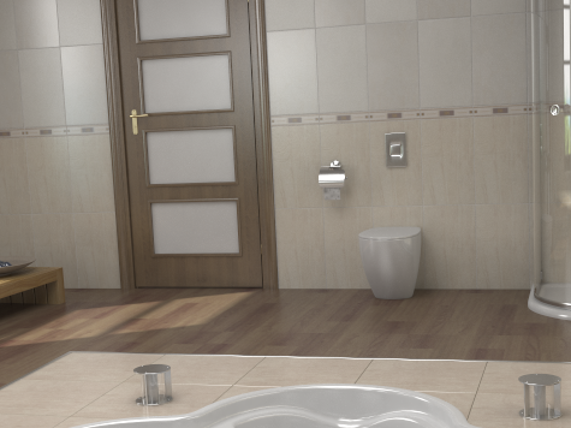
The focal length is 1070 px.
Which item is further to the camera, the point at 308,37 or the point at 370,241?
the point at 308,37

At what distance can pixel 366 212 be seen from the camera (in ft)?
21.1

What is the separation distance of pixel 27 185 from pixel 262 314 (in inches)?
82.3

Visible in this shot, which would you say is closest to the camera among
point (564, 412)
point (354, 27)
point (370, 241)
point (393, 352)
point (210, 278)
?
point (564, 412)

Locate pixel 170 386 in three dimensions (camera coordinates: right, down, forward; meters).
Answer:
(-0.46, 0.69, 4.25)

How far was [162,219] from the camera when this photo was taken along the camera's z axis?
682cm

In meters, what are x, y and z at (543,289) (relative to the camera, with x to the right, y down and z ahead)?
(1.34, 0.39, 5.57)

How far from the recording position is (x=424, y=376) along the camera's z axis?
4419 mm

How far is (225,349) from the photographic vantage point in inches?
200

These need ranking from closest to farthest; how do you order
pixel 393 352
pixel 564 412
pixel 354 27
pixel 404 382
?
pixel 564 412
pixel 404 382
pixel 393 352
pixel 354 27

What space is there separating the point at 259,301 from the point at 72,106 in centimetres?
181

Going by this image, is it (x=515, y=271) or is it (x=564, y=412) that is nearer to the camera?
(x=564, y=412)

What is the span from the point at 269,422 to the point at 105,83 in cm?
326

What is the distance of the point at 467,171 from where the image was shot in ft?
20.5

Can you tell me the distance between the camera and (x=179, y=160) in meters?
6.74

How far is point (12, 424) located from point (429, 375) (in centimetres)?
170

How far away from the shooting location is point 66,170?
6.92 metres

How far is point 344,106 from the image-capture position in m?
6.39

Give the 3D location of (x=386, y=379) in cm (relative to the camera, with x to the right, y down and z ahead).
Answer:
(42, 69, 441)

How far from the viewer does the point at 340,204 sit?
646cm

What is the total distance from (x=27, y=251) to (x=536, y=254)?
3.36m

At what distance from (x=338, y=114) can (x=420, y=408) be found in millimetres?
2696

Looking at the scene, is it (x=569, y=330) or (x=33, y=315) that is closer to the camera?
(x=569, y=330)
